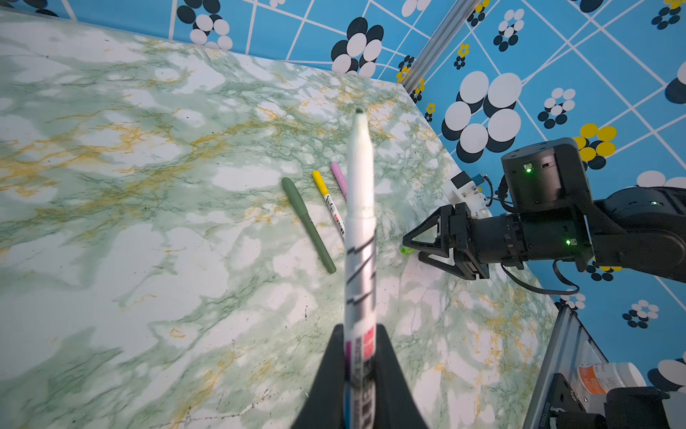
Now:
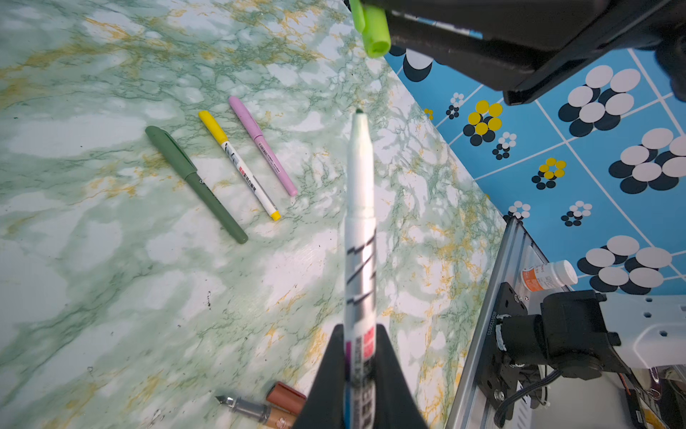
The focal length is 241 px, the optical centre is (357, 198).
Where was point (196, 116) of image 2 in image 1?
[310, 173]
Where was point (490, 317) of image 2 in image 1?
[543, 408]
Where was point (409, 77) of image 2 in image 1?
[461, 159]
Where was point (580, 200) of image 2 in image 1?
[643, 299]
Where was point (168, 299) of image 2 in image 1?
[281, 304]
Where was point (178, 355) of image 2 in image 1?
[283, 350]
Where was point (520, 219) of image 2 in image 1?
[574, 309]
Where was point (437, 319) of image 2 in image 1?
[486, 390]
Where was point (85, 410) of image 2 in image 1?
[229, 370]
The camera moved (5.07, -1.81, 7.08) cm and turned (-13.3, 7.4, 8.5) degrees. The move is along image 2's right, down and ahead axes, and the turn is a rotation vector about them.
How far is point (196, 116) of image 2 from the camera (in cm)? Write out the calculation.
Same point in image 1: (310, 173)
Lens distortion: small
Corrected for the turn = (310, 173) rotated by (13.3, -7.4, -8.5) degrees = (265, 123)
Parallax in x = 265 - 196 = 69 px
Pixels from centre = 265 - 357 = -92 px
Depth = (focal length * move right - pixels from centre * move ahead) / parallax = (241 * 5.07 - (-92) * 7.08) / 69 = (1221.87 - (-651.36)) / 69 = 1873.23 / 69 = 27.1 cm
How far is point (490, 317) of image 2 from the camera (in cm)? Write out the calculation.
Same point in image 1: (543, 408)
Lens distortion: small, but non-square pixels can throw off triangulation
Estimated depth ≈ 39.9 cm
